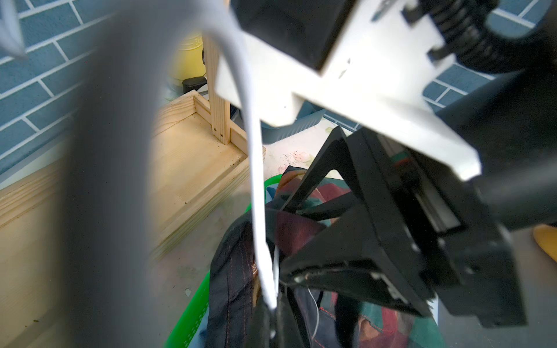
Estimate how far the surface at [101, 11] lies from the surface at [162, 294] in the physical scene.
21.4 in
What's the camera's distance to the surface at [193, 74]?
19.1 in
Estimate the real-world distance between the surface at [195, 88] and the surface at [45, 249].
15.9 in
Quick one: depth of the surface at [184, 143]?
17.7 in
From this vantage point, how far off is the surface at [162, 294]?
12.5 in
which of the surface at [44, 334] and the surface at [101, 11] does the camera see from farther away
the surface at [101, 11]
